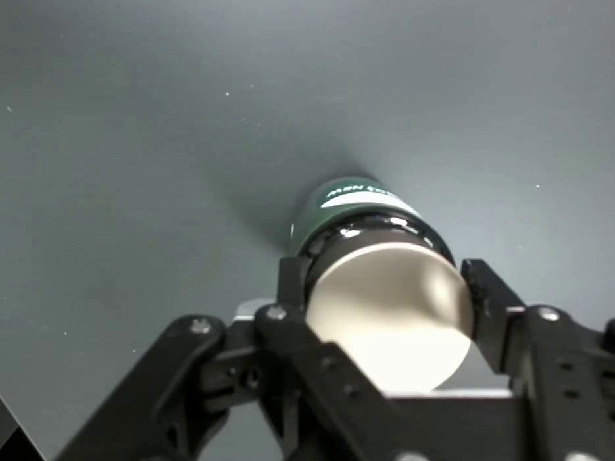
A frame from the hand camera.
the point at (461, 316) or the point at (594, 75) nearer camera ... The point at (461, 316).
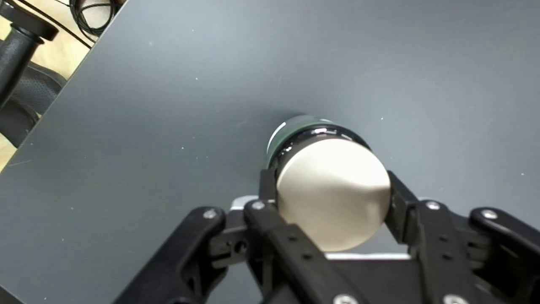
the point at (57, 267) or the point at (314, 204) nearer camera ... The point at (314, 204).
